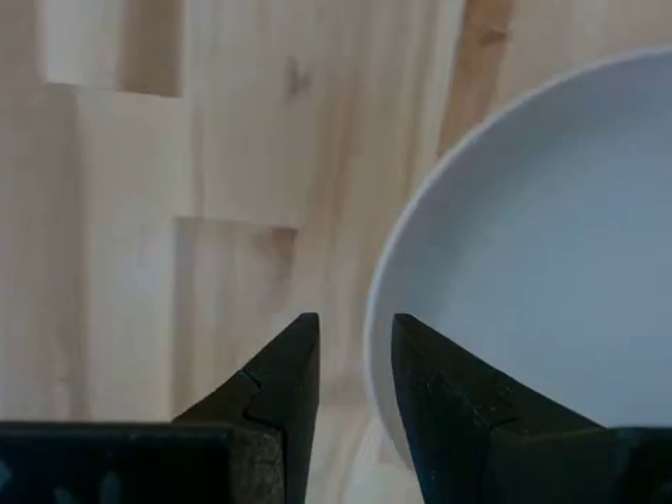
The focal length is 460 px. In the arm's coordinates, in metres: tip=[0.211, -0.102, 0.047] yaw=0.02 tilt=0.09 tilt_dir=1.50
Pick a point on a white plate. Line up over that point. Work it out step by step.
White plate: at (573, 256)
Spot straight below the gripper: (345, 265)
Offset right in the picture ≈ 0.086 m
Offset up in the picture ≈ 0.002 m
Picture right, in the arm's axes = (cos(yaw), sin(yaw)) = (cos(0.02), sin(0.02)) = (1.000, 0.020)
Picture up, in the arm's axes = (-sin(yaw), cos(yaw)) = (-0.020, 1.000)
Move = offset right × picture right + offset up × picture up = 0.086 × (1.000, 0.020) + 0.002 × (-0.020, 1.000) = (0.086, 0.004) m
Target = tip + move = (0.211, -0.102) + (0.086, 0.004) = (0.297, -0.098) m
Distance to move = √(0.086² + 0.004²) = 0.086 m
Lined up already (within 0.02 m)? 0.086 ≥ 0.02, so no
